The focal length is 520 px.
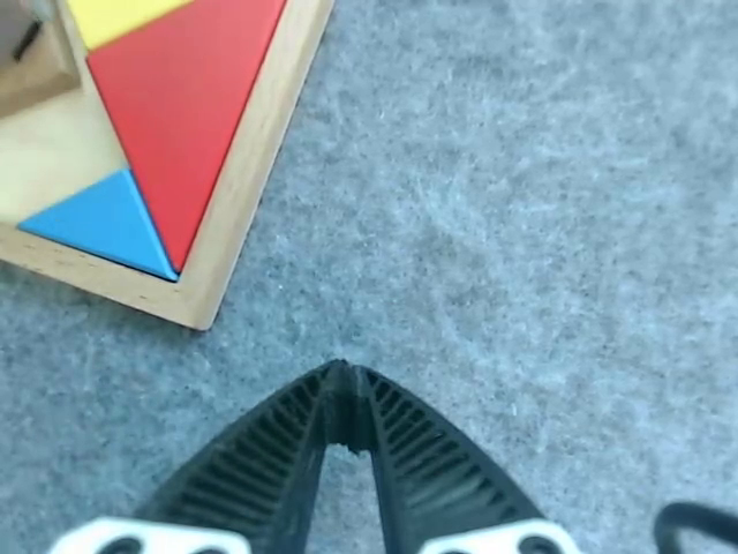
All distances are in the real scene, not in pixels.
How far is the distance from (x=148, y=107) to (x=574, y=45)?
0.12 metres

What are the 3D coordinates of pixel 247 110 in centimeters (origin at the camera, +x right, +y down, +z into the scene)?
(-3.6, -4.5, 13.9)

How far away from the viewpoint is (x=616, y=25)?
14.6cm

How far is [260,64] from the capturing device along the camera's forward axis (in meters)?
0.14

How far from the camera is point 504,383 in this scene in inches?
5.25

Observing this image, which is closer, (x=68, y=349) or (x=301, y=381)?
(x=301, y=381)

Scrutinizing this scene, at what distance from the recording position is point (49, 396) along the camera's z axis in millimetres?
140

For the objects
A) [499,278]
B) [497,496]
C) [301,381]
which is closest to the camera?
[497,496]

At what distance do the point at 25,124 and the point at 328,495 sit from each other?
135mm

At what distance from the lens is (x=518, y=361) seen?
134mm

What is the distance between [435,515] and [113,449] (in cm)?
9.7

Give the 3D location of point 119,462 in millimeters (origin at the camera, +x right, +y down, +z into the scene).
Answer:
(-68, 48, 136)

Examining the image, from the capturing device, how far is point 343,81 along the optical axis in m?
0.15

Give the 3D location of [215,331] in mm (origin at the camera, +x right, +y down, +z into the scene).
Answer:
(-45, 15, 140)

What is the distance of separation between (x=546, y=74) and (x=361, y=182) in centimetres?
5.9

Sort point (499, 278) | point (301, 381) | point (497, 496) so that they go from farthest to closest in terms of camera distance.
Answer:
point (499, 278) > point (301, 381) > point (497, 496)

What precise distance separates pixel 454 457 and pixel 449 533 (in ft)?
0.06

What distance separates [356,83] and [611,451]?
11.9 centimetres

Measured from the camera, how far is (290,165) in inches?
5.74

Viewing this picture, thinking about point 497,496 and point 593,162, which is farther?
point 593,162

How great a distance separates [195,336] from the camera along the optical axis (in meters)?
0.14

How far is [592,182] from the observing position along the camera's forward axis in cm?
13.9

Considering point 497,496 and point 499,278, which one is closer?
point 497,496
